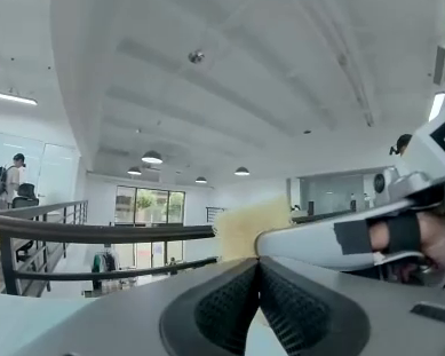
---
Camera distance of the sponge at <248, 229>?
About 0.4 feet from the camera.
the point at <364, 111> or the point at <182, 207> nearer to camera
The point at <364, 111> is in front.
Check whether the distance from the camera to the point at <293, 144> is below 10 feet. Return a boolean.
False
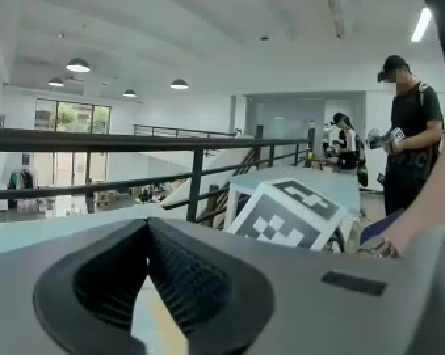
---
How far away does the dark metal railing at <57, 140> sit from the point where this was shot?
Roughly 1.8 feet.
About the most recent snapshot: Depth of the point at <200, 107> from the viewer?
It's about 19.7 feet away.
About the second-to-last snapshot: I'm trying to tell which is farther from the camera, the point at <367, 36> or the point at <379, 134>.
The point at <379, 134> sits farther back.
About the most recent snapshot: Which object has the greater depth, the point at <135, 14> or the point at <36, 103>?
The point at <36, 103> is farther.
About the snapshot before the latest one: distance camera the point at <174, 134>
Roughly 18.1 feet from the viewpoint.
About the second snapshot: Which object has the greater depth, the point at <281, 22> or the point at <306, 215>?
The point at <281, 22> is further.
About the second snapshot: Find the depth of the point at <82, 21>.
About 8.6 feet from the camera.
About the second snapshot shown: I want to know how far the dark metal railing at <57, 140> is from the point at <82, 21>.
Just about 14.5 feet.
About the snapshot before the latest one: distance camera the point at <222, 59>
Roughly 9.2 feet.
